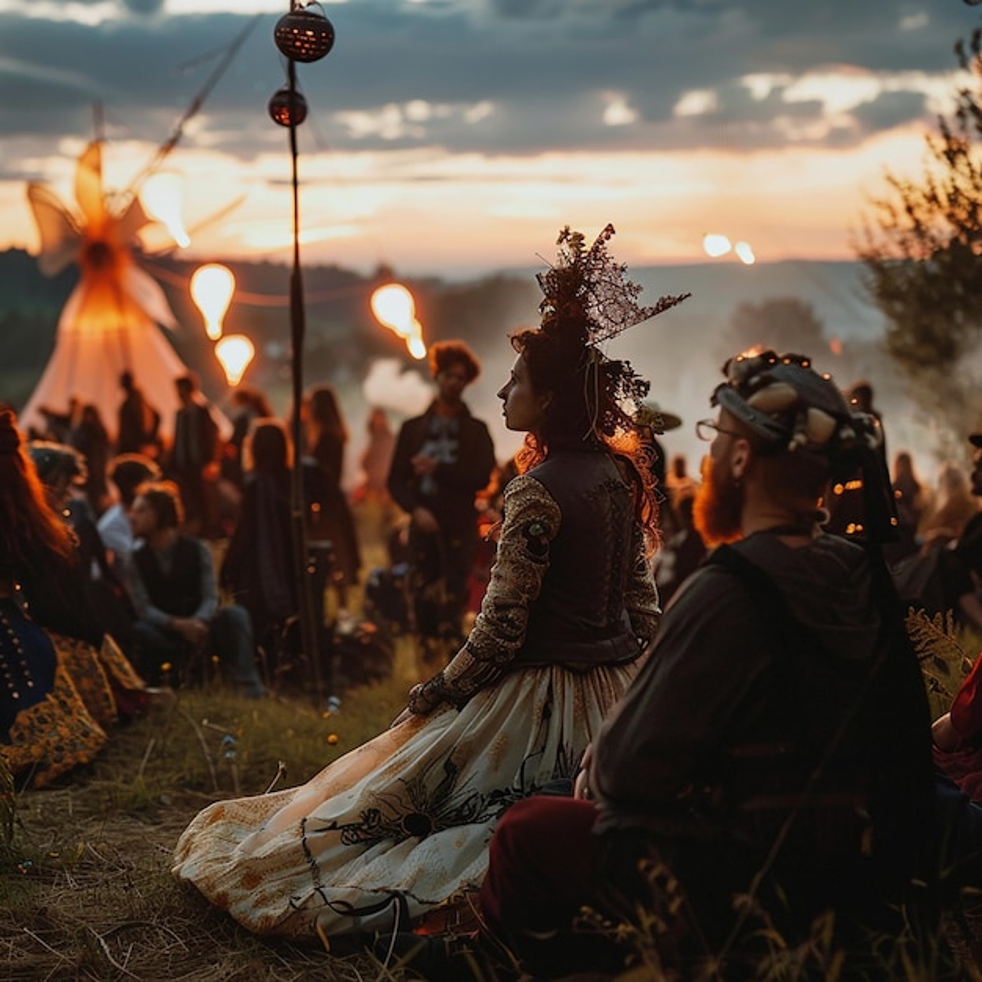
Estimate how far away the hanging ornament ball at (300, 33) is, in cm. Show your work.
Edge pixels: (274, 33), (334, 33)
Physical span ≈ 24.9 cm
Span in the image = 334 - 274 = 60 px
Focal length ≈ 1500 px
Distance = focal length * physical span / span in the image = 1500 * 24.9 / 60 = 622.5 cm
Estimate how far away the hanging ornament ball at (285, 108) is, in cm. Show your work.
Edge pixels: (268, 108), (308, 108)
Physical span ≈ 18.2 cm
Span in the image = 308 - 268 = 40 px
Distance = focal length * physical span / span in the image = 1500 * 18.2 / 40 = 682.5 cm
